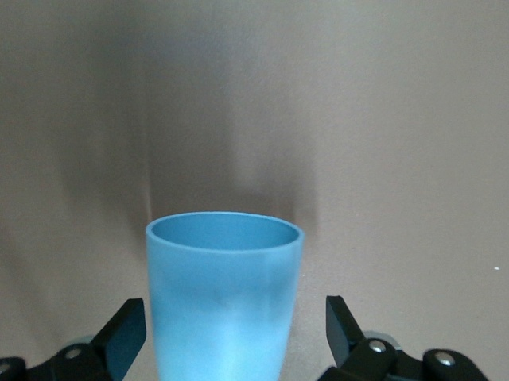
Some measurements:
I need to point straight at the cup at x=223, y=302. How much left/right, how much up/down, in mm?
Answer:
Jog 3 millimeters to the left and 20 millimeters up.
